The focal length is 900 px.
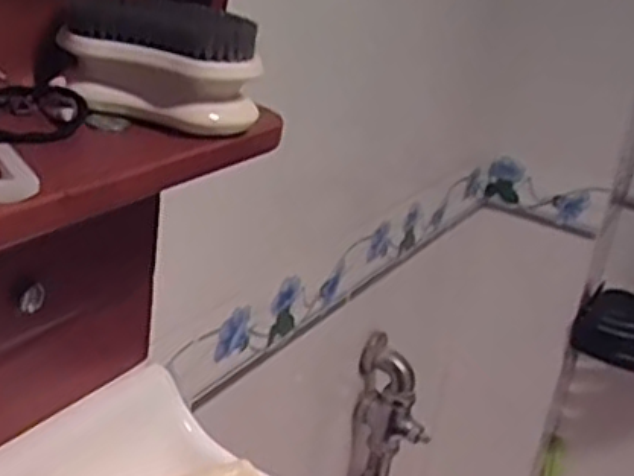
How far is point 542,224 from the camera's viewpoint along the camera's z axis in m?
1.52

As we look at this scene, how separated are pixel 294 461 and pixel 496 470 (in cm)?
82.8

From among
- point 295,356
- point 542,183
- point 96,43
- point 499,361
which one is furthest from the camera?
point 499,361

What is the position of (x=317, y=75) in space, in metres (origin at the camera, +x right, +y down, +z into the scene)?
(0.000, -0.265, 1.476)

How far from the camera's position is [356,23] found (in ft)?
4.46

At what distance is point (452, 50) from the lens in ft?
4.40

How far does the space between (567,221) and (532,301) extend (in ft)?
0.85

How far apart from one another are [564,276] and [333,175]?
17.33 inches

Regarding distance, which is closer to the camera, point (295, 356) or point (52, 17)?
point (52, 17)

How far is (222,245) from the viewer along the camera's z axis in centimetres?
170.5

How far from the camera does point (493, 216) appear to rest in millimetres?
1564

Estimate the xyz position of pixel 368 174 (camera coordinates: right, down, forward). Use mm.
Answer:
(89, -110, 1560)

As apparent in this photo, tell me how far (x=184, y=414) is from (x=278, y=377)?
572 mm

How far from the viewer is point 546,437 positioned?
1836 millimetres

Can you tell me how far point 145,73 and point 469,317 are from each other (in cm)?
138.0

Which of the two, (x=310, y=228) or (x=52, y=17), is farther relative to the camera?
(x=310, y=228)

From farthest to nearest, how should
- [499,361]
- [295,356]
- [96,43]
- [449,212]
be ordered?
[499,361] → [449,212] → [295,356] → [96,43]

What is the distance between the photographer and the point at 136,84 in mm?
481

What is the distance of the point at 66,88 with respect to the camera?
1.546 ft

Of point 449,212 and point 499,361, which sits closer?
point 449,212

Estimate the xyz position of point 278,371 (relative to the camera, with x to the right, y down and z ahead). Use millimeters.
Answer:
(-52, 184, 1245)

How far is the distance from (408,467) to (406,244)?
700 millimetres

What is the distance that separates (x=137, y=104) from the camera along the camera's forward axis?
1.563 feet
